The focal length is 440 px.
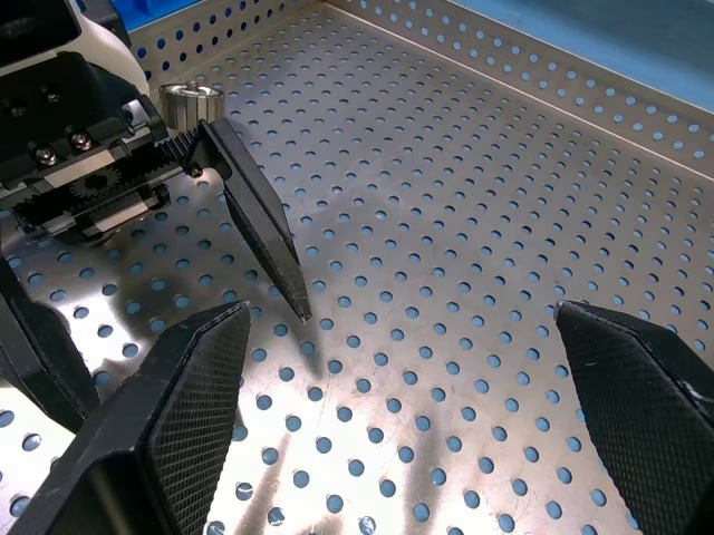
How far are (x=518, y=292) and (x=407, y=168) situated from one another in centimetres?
10.3

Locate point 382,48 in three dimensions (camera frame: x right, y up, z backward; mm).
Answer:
(25, 183, -361)

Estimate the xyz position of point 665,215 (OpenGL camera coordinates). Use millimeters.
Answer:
(213, 36, -296)

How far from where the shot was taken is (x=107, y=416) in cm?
6.0

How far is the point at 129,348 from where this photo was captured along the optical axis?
188 mm

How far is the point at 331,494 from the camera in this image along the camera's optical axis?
0.550 feet

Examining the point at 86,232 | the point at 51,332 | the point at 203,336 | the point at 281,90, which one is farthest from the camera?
the point at 281,90

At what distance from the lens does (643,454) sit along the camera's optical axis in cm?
7.0

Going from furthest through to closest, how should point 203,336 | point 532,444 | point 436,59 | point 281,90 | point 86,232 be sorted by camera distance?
1. point 436,59
2. point 281,90
3. point 532,444
4. point 86,232
5. point 203,336

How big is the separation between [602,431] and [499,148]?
0.262 m

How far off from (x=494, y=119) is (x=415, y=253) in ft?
0.504

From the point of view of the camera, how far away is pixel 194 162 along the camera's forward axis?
16.3 cm

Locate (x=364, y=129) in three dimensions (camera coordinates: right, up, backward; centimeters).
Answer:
(0.8, 9.4, -29.6)

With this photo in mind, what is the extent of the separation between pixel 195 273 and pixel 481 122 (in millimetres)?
233

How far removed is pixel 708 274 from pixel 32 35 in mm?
347

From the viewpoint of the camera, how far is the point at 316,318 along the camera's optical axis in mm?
209

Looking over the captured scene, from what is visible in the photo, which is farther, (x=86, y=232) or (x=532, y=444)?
(x=532, y=444)

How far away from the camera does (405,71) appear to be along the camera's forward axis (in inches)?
13.59

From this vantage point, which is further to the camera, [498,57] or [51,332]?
[498,57]

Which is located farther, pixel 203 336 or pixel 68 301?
pixel 68 301

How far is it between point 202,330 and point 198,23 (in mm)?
281

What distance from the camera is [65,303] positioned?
0.636 feet

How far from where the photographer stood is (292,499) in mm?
165
